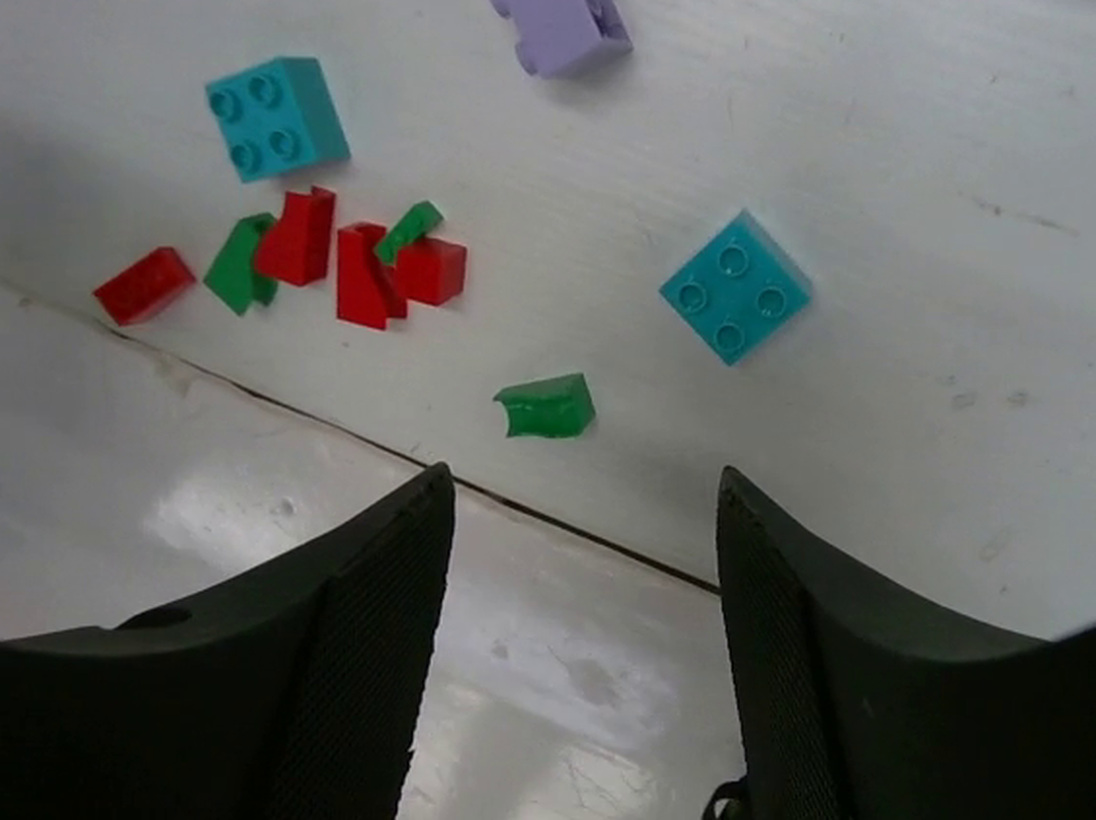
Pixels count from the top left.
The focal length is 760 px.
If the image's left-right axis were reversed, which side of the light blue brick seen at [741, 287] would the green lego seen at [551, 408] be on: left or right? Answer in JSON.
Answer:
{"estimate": "right"}
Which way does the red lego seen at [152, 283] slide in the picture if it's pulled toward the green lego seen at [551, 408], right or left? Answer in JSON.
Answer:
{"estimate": "right"}
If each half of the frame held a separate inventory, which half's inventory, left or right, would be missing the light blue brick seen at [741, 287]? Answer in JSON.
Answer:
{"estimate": "left"}
